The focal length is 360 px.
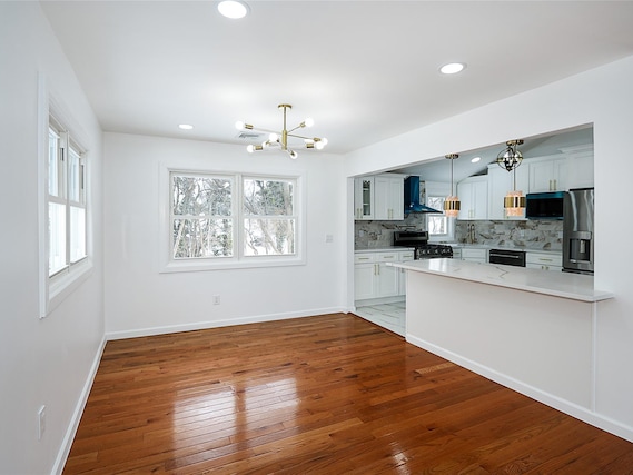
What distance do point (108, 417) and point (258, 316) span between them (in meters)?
2.60

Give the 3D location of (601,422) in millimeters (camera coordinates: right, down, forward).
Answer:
(1962, 1271, 2425)

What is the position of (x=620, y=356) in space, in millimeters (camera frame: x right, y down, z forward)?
(2035, 797, 2355)

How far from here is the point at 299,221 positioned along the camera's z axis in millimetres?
5457

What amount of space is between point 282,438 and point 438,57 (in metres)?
2.73

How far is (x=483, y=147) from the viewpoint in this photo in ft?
10.9

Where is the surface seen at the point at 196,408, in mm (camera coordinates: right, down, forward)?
(-909, 1303, 2784)

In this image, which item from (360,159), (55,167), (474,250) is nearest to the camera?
(55,167)

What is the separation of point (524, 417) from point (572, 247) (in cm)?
296

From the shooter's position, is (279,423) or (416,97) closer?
(279,423)

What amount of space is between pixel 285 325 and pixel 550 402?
3.19m

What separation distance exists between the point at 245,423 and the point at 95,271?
222 centimetres

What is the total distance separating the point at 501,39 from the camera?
2149mm

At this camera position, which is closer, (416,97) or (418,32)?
(418,32)

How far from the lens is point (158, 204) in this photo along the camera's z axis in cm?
462

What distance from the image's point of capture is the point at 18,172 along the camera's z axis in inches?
61.3

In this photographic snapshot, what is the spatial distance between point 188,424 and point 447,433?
70.5 inches

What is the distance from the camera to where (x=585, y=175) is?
191 inches

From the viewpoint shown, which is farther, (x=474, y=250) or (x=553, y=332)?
(x=474, y=250)

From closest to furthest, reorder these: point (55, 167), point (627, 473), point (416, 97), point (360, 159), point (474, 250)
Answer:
point (627, 473) < point (55, 167) < point (416, 97) < point (360, 159) < point (474, 250)

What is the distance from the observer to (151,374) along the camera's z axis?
11.3 feet

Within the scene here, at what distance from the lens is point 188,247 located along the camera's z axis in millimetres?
4900

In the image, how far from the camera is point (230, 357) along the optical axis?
3.84 meters
